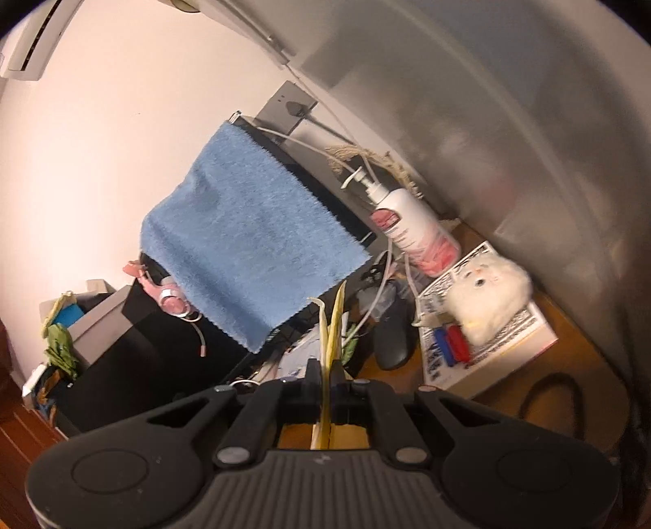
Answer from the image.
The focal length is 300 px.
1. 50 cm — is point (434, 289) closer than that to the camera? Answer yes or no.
Yes.
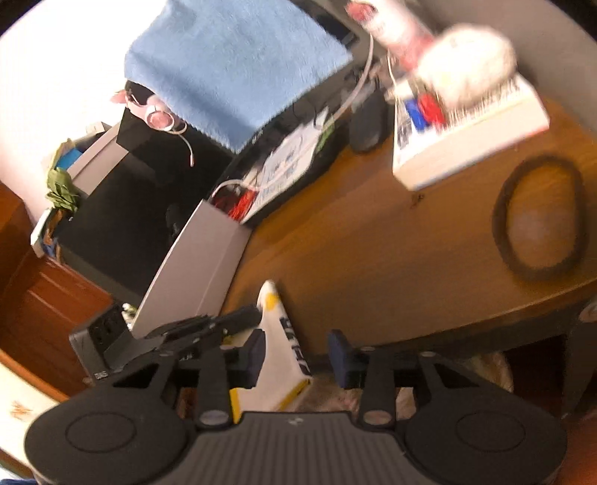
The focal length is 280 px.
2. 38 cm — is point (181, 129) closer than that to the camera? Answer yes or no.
No.
